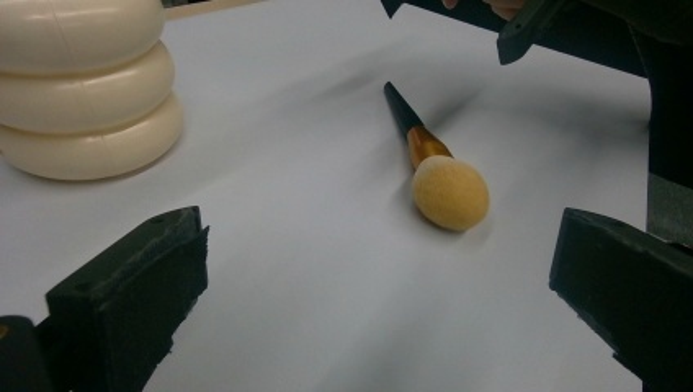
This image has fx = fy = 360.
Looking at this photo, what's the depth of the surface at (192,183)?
About 22.4 centimeters.

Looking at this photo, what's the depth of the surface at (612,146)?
About 33.8 centimeters.

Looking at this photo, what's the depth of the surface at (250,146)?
About 26.0 centimeters.

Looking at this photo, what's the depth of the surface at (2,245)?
About 17.4 centimeters.

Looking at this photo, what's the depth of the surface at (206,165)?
About 23.8 centimeters.

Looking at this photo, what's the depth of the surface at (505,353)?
About 17.3 centimeters.

